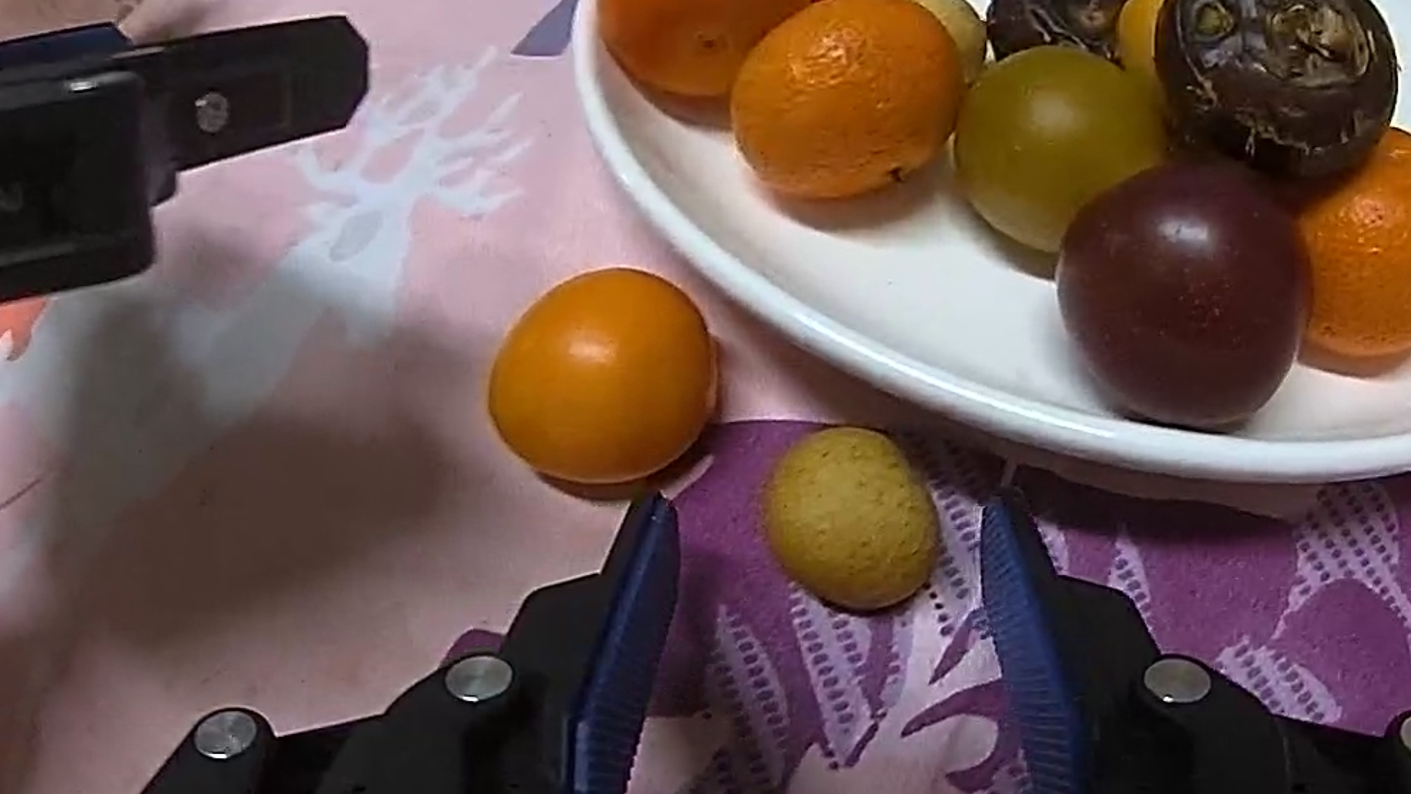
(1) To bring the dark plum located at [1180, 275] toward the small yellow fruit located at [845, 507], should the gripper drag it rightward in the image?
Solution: no
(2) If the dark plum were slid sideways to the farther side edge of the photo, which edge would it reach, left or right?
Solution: left
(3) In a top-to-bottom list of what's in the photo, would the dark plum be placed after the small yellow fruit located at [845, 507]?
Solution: no
